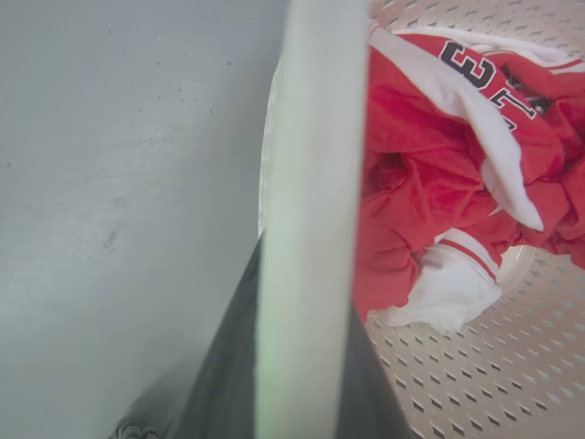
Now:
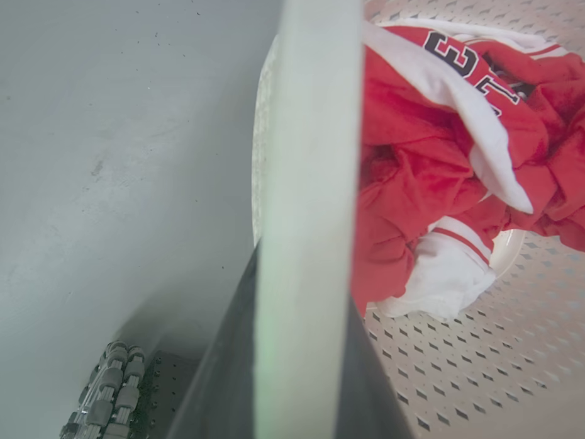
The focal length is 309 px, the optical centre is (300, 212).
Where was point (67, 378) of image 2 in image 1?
out of view
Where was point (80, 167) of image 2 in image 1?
[90, 236]
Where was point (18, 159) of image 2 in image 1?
[21, 229]
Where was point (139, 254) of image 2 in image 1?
[156, 329]
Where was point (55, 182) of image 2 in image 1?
[63, 254]
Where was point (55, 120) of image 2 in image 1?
[62, 185]
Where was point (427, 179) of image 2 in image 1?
moved
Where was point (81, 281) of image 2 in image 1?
[91, 358]
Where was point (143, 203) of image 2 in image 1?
[161, 274]
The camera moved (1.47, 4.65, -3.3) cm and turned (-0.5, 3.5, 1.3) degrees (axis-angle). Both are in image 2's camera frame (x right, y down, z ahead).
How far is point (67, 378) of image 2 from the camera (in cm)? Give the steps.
Same point in image 1: out of view, so can't triangulate
Depth ≈ 23.8 cm
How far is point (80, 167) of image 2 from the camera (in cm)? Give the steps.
Same point in image 1: (90, 236)
Lens distortion: small
Corrected for the turn = (90, 236) rotated by (0.5, -3.5, -1.3) degrees = (62, 240)
Shift in y = 240 - 167 = 73 px
Pixels from centre = 240 - 212 = 28 px
Depth = (focal length * move down - pixels from centre * move ahead) / shift = (309 * 4.65 - 28 * (-3.3)) / 73 = (1436.85 - (-92.4)) / 73 = 1529.25 / 73 = 20.9 cm
